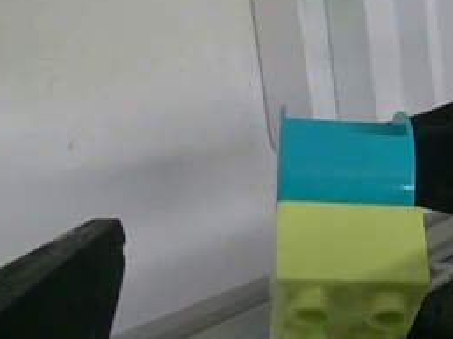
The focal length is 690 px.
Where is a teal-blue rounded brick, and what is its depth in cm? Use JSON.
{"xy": [345, 158], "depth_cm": 15.9}
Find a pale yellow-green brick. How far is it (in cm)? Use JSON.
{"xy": [352, 276], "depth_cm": 13.8}
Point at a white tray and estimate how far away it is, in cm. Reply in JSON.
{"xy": [257, 0], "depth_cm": 47.6}
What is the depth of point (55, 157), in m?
0.361
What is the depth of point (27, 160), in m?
0.349
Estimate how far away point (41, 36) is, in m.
0.357
